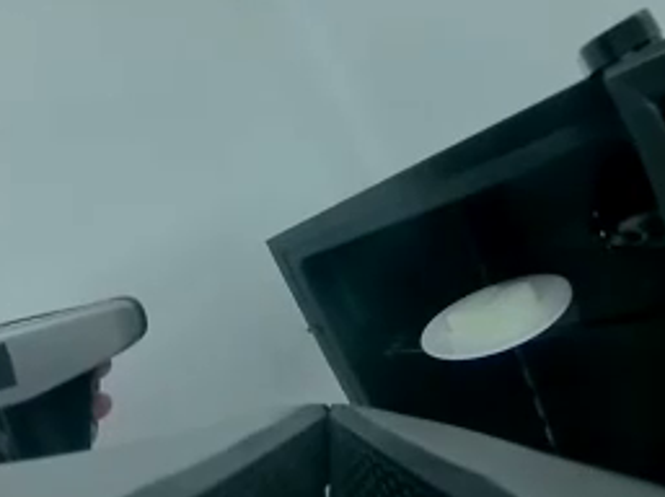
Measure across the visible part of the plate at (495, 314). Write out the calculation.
Actual size: about 15.6 cm
Opposite edges: (419, 345), (574, 293)
Apparent size = sqrt((574 - 419)^2 + (345 - 293)^2) = 163 px
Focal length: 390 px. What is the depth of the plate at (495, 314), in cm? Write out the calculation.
Depth = focal length * actual size / apparent size = 390 * 15.6 / 163 = 37.3 cm
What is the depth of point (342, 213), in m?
0.340
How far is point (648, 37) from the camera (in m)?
0.126
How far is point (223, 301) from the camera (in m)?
0.747
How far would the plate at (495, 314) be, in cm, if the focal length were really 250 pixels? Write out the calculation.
Depth = focal length * actual size / apparent size = 250 * 15.6 / 163 = 23.9 cm
